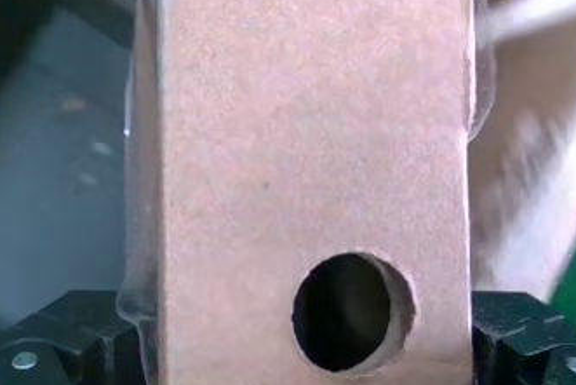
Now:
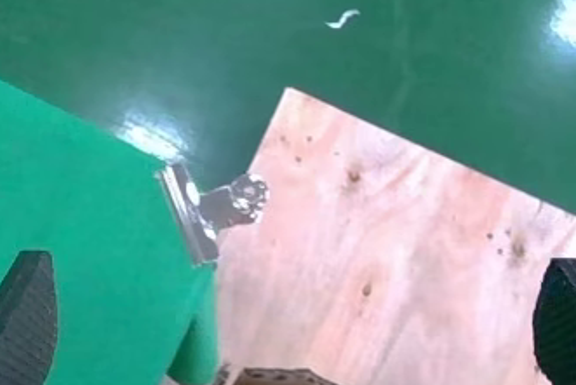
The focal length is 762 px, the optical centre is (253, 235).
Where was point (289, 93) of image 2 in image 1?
out of view
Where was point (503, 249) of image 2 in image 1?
out of view
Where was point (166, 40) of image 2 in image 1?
out of view
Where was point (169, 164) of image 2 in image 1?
out of view
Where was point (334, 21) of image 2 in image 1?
out of view
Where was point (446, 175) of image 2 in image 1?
out of view
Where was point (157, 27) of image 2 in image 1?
out of view
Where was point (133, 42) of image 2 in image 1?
out of view
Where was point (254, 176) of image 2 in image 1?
out of view
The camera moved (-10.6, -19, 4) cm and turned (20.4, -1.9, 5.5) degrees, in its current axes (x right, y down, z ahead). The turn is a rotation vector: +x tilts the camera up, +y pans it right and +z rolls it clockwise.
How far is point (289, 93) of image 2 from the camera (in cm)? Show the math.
Match in image 1: out of view, so can't triangulate
Estimated depth ≈ 57.0 cm
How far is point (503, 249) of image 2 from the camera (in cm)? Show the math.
Match in image 1: out of view, so can't triangulate
Estimated depth ≈ 56.0 cm
